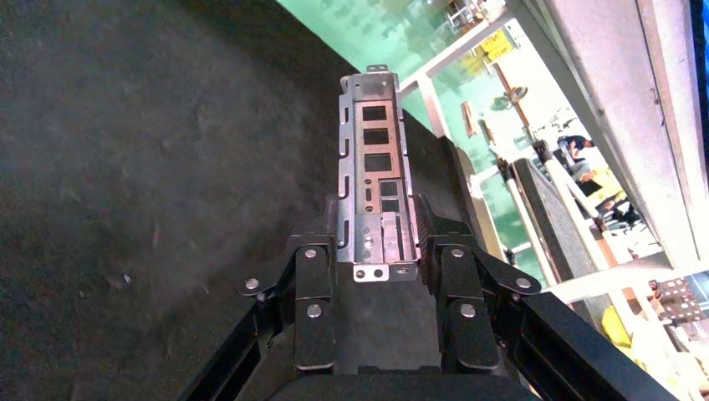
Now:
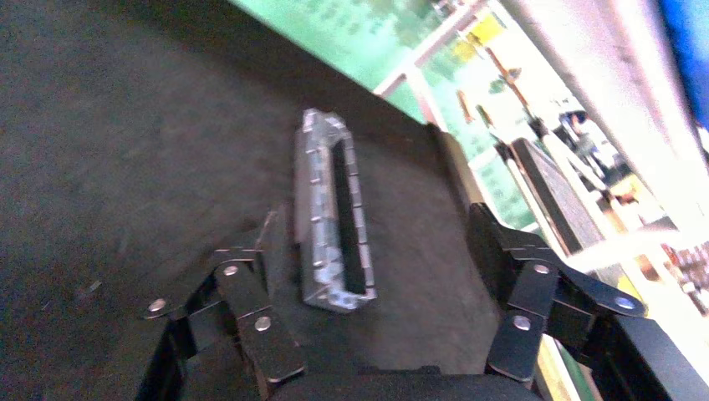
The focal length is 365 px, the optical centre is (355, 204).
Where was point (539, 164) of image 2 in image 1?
[539, 186]
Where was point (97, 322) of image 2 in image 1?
[128, 315]
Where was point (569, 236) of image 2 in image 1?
[562, 261]
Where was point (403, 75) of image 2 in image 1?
[415, 83]
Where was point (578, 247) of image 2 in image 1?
[570, 275]
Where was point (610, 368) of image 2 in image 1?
on the gripper
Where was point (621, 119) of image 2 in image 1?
[642, 158]
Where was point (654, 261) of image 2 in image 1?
[638, 294]
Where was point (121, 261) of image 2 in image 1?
[154, 253]
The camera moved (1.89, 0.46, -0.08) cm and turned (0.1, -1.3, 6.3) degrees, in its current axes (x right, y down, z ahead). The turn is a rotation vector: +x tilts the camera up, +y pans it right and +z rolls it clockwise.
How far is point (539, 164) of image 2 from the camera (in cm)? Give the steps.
Same point in image 1: (539, 186)
Lens distortion: small
Corrected for the turn = (539, 186) rotated by (-0.1, 1.3, -6.3) degrees = (546, 166)
Shift in x = 546 − 539 = 7 px, too small to triangulate
Depth by eye ≈ 105.1 cm
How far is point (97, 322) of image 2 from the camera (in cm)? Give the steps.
Same point in image 1: (128, 315)
Lens distortion: small
Corrected for the turn = (128, 315) rotated by (-0.1, 1.3, -6.3) degrees = (153, 338)
Shift in x = 153 − 97 = 56 px
Pixels from centre = 153 − 355 = -202 px
Depth = (focal length × move right − pixels from centre × move ahead) ÷ shift = (365 × 1.89 − (-202) × (-0.08)) ÷ 56 = (689.85 − 16.16) ÷ 56 = 673.69 ÷ 56 = 12.0 cm
